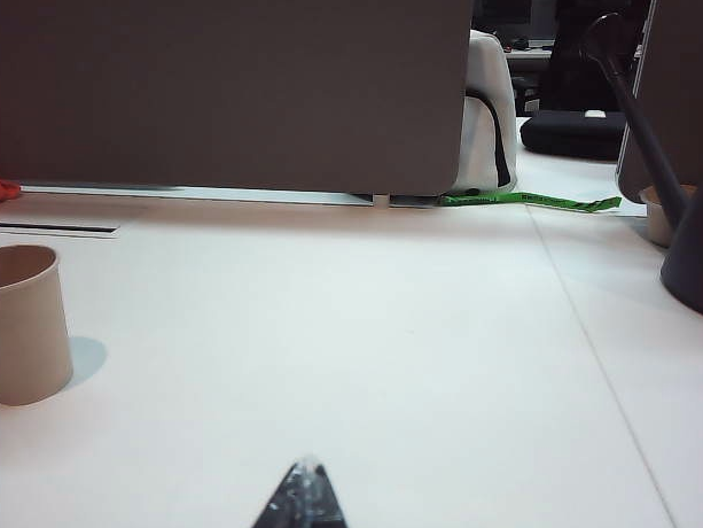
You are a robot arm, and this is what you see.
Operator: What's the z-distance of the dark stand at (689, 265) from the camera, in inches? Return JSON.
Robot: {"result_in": 19.3}
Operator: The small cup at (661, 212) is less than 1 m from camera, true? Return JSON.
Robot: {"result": true}
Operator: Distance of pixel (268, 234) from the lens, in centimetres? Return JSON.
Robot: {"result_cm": 64.4}
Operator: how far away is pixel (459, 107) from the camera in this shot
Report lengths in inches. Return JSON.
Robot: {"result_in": 25.6}
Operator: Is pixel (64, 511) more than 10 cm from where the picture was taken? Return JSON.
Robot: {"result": true}
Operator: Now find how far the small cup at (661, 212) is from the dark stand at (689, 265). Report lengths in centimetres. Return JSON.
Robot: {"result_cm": 13.0}
